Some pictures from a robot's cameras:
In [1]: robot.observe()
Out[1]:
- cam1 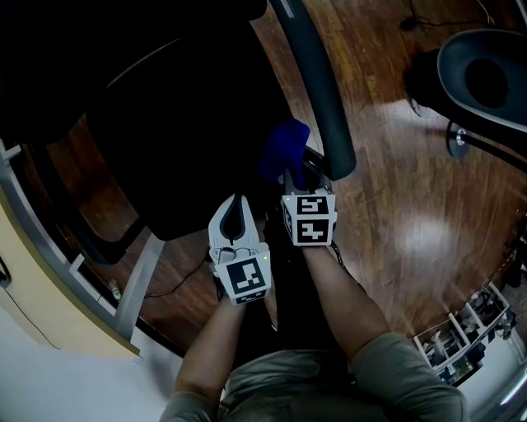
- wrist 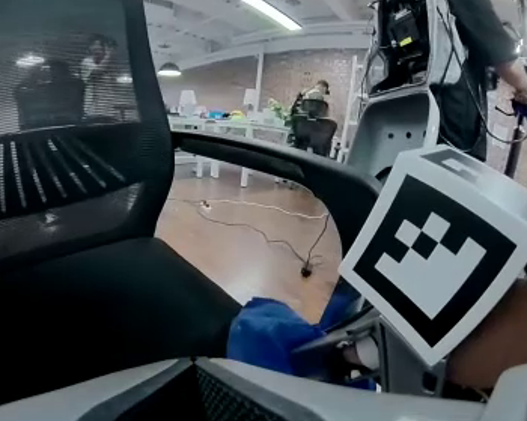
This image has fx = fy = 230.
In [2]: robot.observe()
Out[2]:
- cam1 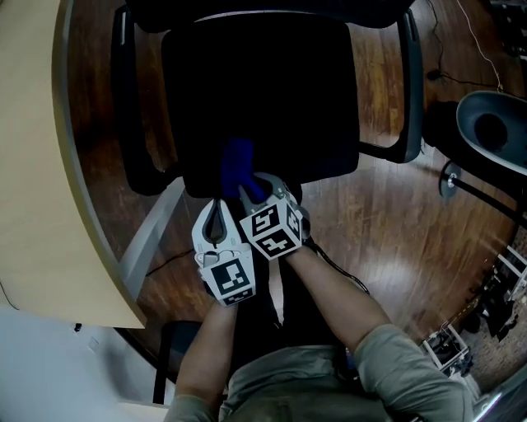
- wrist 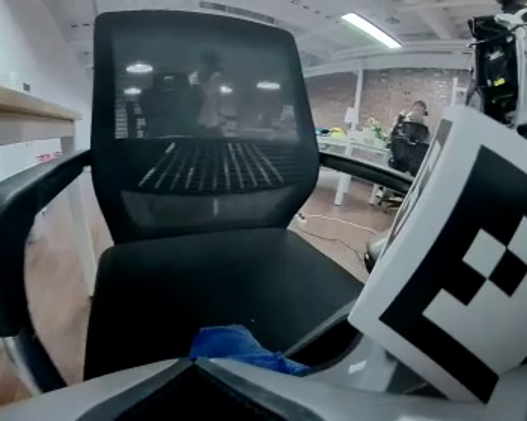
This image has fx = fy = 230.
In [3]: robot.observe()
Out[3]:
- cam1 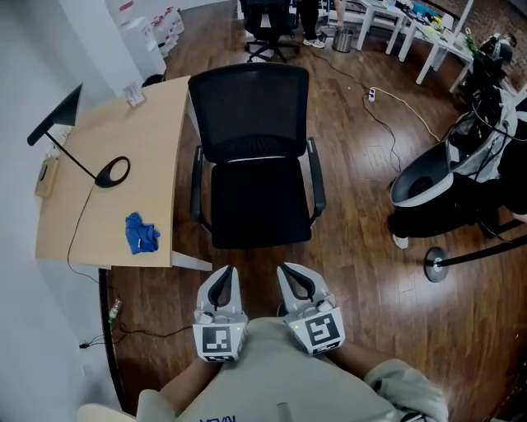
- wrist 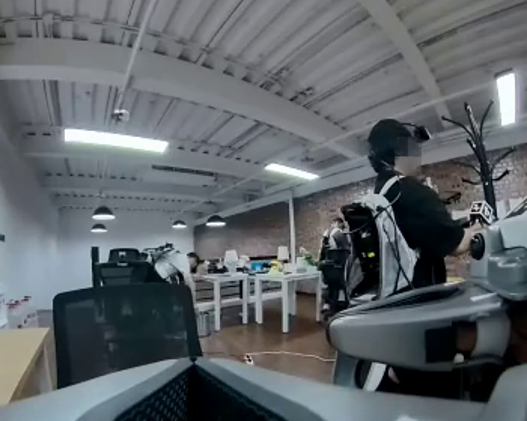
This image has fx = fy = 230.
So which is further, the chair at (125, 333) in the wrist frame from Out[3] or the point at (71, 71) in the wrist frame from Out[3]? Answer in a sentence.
The point at (71, 71) in the wrist frame from Out[3] is further.
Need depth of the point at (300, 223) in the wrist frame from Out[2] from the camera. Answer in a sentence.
That's 2086 mm.
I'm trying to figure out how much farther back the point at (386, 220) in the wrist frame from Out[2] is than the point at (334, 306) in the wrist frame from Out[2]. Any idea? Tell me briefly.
2299 mm more distance.
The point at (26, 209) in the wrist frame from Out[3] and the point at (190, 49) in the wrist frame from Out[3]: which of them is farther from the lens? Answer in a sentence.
The point at (26, 209) in the wrist frame from Out[3] is farther.
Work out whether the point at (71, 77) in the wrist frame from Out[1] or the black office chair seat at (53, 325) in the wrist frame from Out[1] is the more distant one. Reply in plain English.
Farther: the point at (71, 77) in the wrist frame from Out[1]
